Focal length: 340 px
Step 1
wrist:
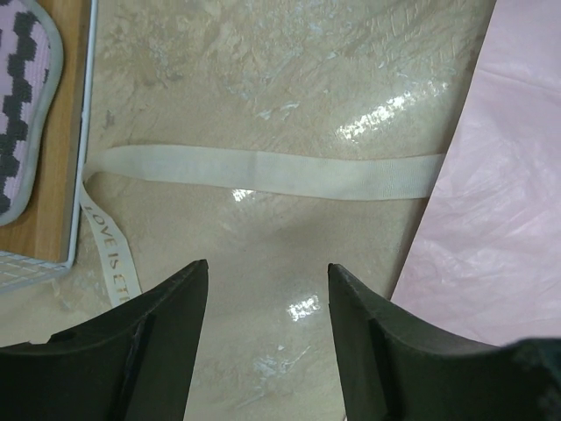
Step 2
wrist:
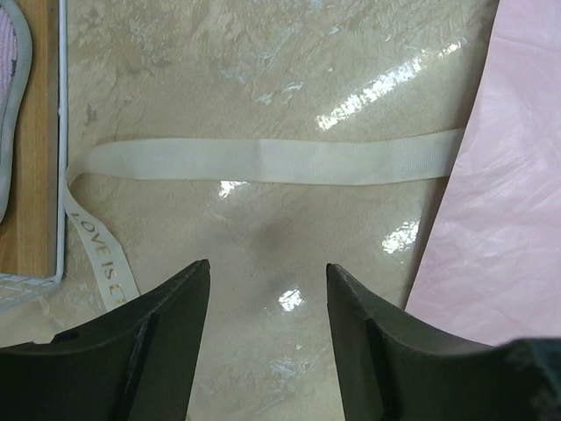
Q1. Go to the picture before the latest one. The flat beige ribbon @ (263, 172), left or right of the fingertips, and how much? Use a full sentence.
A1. The left/right displacement of the flat beige ribbon @ (263, 172) relative to the tool tip is 0.006 m left.

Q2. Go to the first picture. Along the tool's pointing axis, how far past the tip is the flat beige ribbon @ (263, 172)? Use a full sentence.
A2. The remaining forward travel before the fingers are even with the flat beige ribbon @ (263, 172) is 0.085 m.

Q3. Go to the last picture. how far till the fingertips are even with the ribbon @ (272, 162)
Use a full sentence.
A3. The forward offset of the ribbon @ (272, 162) from the gripper's fingertips along the gripper's pointing direction is 0.078 m.

